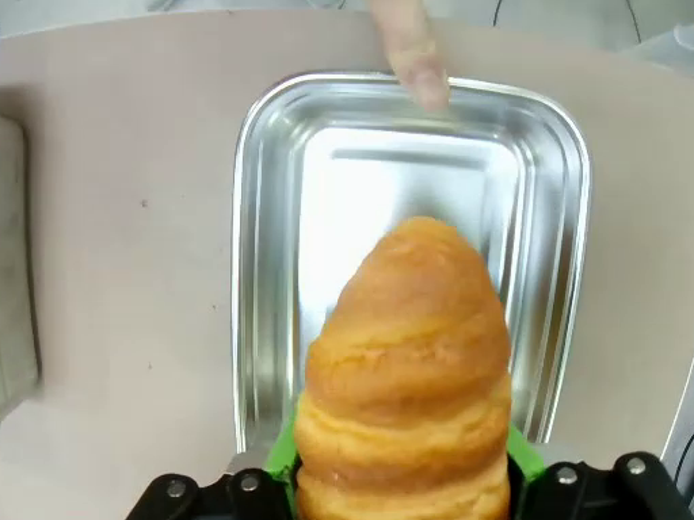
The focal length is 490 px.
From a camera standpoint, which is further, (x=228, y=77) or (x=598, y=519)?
(x=228, y=77)

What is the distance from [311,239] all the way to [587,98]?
147mm

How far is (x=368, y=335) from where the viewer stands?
3.72 inches

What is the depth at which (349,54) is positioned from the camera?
207mm

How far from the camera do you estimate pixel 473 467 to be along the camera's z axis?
89 mm

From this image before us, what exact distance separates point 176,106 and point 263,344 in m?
0.12

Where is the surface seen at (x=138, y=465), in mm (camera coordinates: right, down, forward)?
(-125, 120, 255)

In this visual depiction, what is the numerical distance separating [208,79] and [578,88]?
0.17 m

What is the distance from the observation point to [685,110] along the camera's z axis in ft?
0.65

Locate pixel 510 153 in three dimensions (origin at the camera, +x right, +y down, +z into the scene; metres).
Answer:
(0.073, -0.049, 0.209)

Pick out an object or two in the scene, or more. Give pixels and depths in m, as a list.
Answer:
- golden-brown croissant [408,392]: 0.089 m
- container [269,214]: 0.193 m

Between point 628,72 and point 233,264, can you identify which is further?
point 628,72

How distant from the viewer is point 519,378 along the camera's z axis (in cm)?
21.1

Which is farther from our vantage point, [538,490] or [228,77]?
[228,77]

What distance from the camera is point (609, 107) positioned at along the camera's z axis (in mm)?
203

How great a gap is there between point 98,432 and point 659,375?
0.32 m

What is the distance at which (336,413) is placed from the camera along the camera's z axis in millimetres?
93

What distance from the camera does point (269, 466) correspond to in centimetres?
10.5
